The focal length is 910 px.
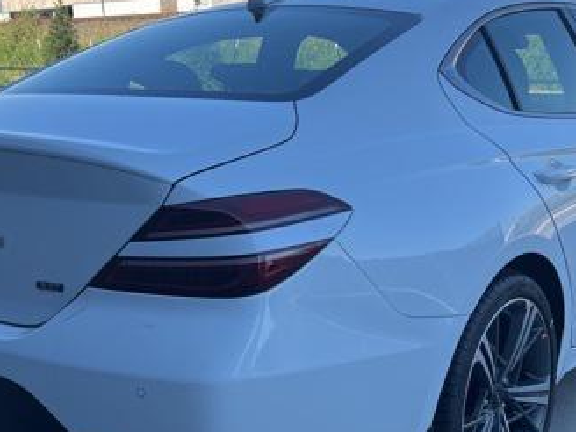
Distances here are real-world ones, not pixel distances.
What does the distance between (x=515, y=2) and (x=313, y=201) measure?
5.08 ft

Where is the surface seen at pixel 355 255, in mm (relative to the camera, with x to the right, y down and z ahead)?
(153, 89, 2057)

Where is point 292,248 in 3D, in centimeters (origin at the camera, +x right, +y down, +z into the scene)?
(1, 7, 194)

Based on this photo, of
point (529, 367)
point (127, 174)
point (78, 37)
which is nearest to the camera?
point (127, 174)

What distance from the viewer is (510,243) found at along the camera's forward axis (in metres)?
2.52

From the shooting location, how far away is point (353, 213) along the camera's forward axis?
209cm

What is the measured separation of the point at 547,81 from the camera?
10.5 feet

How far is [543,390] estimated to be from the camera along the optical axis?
2901 millimetres

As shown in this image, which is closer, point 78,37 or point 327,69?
point 327,69

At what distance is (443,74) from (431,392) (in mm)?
935

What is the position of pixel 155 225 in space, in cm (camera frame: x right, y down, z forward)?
(-28, 2, 192)

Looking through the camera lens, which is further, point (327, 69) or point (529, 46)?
point (529, 46)

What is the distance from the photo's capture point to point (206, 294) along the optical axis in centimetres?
189

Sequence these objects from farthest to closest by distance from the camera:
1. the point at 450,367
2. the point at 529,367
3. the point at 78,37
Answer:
the point at 78,37, the point at 529,367, the point at 450,367

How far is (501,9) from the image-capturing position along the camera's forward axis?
3.08 metres

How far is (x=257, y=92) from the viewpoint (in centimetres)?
244

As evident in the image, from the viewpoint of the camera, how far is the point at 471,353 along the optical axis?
7.88 feet

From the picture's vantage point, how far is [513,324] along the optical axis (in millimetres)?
2711

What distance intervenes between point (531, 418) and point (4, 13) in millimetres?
74427

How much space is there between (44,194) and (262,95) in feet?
2.10

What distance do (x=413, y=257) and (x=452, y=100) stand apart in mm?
622

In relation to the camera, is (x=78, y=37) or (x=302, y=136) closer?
(x=302, y=136)

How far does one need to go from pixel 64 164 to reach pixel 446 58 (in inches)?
48.1
